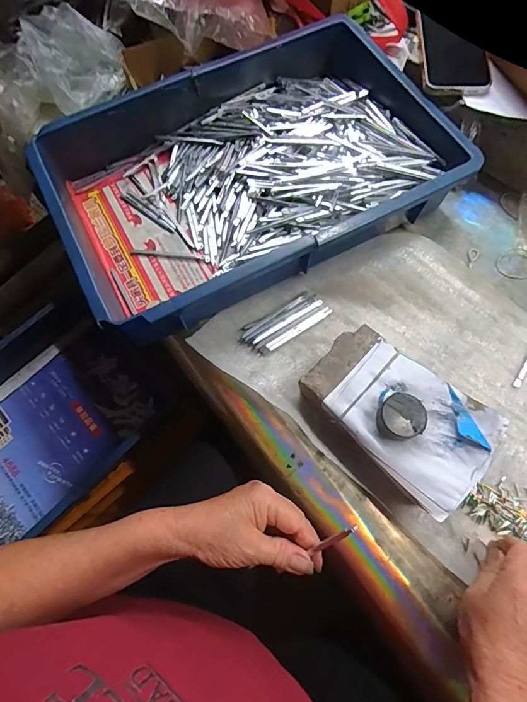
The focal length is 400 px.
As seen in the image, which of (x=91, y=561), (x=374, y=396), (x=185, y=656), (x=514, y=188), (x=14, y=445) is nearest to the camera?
(x=185, y=656)

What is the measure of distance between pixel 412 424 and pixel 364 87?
0.419 meters

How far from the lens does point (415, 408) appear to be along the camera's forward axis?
34.7 cm

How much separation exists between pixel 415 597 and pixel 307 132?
499 mm

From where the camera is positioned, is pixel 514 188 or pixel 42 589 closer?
pixel 42 589

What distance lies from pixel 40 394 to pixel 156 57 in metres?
0.540

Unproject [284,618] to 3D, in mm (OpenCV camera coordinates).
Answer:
(23, 288, 436)

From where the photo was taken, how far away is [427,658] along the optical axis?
1.117ft

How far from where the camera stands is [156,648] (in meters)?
0.254

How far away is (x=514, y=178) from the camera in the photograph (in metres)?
0.476

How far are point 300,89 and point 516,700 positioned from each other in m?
0.622

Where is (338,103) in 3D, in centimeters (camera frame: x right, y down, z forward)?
(9.2, -30.4, 49.6)

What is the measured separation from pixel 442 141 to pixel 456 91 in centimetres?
5.4

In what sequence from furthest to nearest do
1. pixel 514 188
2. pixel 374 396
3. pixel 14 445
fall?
pixel 14 445
pixel 514 188
pixel 374 396

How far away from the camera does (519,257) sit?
46.0cm

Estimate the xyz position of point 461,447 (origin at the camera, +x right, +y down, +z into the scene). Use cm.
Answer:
(17.1, 8.4, 34.9)

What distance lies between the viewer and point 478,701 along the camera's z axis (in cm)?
26.8

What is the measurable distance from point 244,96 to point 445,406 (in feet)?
1.461

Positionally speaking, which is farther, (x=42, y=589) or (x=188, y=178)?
(x=188, y=178)

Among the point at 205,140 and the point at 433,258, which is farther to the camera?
the point at 205,140

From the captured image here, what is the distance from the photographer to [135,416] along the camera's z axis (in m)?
0.674

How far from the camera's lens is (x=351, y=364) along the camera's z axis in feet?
1.260

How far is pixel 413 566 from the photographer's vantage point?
0.358 metres
